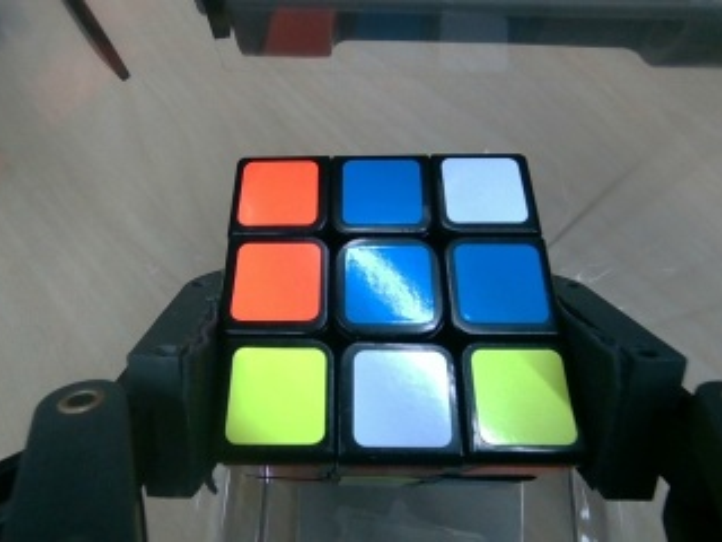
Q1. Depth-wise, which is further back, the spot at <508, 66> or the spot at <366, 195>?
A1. spot at <508, 66>

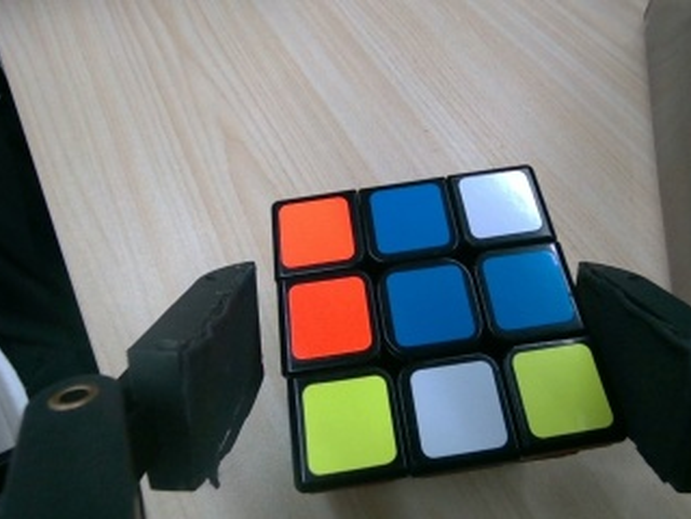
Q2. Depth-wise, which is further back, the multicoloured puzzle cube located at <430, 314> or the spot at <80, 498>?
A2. multicoloured puzzle cube located at <430, 314>

